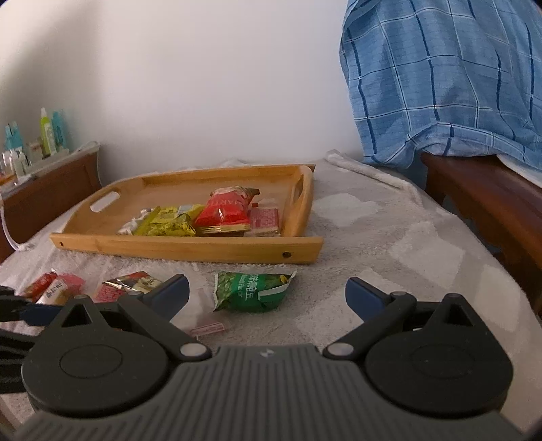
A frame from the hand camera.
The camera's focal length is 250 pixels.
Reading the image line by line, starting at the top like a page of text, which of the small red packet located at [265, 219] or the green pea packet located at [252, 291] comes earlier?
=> The small red packet.
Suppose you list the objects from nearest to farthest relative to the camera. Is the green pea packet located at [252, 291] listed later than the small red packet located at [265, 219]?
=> No.
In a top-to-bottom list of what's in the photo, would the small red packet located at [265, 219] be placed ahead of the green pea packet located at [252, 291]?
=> Yes.
